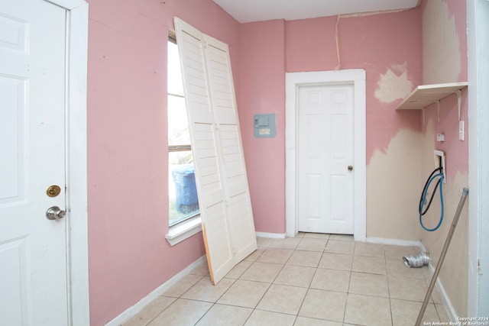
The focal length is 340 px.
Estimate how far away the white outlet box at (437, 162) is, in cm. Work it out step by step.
Edges: (441, 150), (443, 182)
Real size ≈ 26.0 cm
Size in the image = √((443 − 441)² + (182 − 150)²) = 32 px
Depth = focal length × real size ÷ size in the image = 340 × 26.0 ÷ 32 = 276.2 cm
